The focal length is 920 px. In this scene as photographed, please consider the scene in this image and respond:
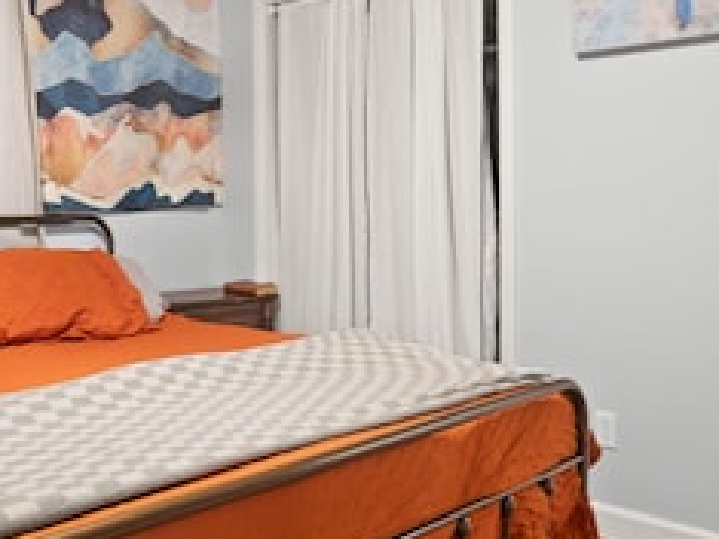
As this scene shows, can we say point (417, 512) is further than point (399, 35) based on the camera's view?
No

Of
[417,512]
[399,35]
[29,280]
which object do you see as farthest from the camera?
[399,35]

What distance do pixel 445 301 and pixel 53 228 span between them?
1.58 metres

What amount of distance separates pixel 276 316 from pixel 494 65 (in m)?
1.49

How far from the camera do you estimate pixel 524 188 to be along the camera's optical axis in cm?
332

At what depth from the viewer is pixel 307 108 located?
3.96 m

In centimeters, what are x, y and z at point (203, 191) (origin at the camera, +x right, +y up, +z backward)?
(-74, 37, -420)

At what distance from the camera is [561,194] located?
323 cm

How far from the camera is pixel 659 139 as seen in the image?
9.84 ft

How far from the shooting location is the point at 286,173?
161 inches

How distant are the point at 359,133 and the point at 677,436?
5.34 ft

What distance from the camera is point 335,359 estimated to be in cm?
231

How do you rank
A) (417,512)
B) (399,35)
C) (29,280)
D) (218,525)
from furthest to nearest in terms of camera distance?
1. (399,35)
2. (29,280)
3. (417,512)
4. (218,525)

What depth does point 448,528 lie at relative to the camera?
193 cm

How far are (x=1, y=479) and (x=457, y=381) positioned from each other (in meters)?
1.09

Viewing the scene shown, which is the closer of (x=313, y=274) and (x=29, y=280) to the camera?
(x=29, y=280)

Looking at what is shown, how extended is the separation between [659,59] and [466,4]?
76 cm

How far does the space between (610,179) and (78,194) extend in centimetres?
204

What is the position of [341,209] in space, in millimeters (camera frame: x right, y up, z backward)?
(-95, 258, -3871)

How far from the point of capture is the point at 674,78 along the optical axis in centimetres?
296

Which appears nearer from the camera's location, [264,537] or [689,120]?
[264,537]

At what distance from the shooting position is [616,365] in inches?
124

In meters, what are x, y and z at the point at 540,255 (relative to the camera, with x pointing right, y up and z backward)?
(0.60, 0.06, -3.30)
